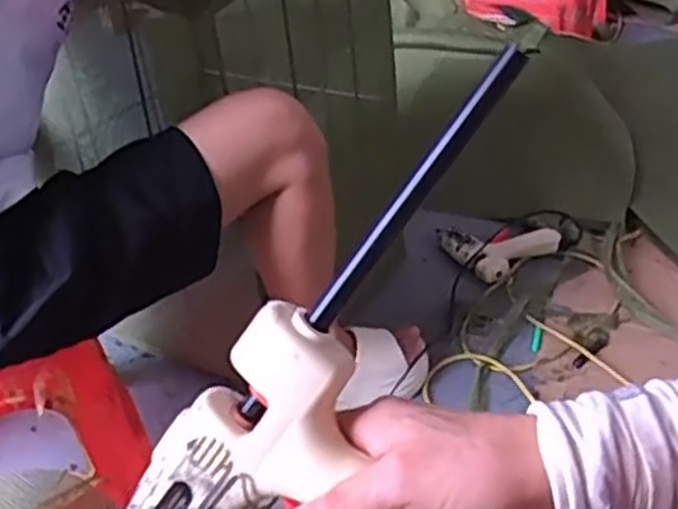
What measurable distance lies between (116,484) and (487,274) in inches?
25.62

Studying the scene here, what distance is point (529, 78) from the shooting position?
1548 mm

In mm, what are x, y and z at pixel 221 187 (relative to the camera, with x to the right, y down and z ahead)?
(-120, -69, 834)

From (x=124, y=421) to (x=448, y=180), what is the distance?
0.697 m

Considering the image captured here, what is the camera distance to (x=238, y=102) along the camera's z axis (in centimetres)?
82.5

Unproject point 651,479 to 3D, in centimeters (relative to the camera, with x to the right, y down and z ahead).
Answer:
(12.2, 8.7, 30.8)

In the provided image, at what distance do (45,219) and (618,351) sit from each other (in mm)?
774

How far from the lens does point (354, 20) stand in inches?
47.05

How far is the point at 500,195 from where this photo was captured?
139.2 cm

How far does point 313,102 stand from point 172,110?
0.224 metres

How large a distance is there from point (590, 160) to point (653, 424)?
1.290 meters

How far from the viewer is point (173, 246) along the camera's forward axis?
78.9cm

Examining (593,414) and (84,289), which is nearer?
(593,414)

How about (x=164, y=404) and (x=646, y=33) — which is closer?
(x=164, y=404)

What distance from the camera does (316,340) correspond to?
34.7 centimetres

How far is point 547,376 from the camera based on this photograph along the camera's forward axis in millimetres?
1105

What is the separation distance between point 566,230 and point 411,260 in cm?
26.6

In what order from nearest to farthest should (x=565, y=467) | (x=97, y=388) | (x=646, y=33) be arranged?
(x=565, y=467)
(x=97, y=388)
(x=646, y=33)

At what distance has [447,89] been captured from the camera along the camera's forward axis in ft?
5.128

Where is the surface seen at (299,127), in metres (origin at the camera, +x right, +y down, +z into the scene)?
(-0.042, -0.134, 0.855)

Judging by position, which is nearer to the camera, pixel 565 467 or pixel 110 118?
pixel 565 467

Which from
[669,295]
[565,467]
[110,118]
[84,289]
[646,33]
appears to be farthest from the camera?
[646,33]

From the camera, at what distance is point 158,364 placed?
1195 mm
